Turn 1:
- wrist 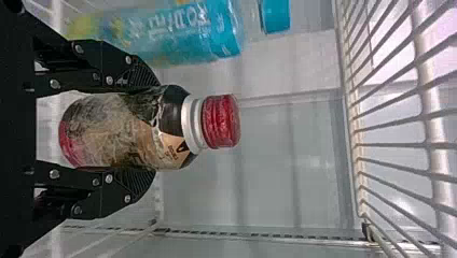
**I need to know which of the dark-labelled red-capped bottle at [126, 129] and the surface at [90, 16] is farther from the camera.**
the surface at [90, 16]

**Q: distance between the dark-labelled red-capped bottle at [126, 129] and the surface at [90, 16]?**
14.4 cm

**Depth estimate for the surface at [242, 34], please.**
19.8 cm

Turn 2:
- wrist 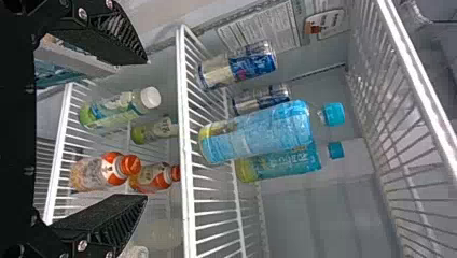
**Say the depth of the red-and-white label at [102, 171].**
40.6 cm

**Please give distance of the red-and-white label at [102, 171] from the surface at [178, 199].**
32.3 cm

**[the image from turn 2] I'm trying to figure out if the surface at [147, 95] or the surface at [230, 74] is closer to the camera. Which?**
the surface at [230, 74]

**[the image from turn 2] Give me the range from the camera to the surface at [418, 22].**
27.3 cm

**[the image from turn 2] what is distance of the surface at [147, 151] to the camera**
67.0 cm

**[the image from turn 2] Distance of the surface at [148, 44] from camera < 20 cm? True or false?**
false

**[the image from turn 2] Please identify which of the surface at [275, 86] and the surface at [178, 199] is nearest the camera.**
the surface at [275, 86]

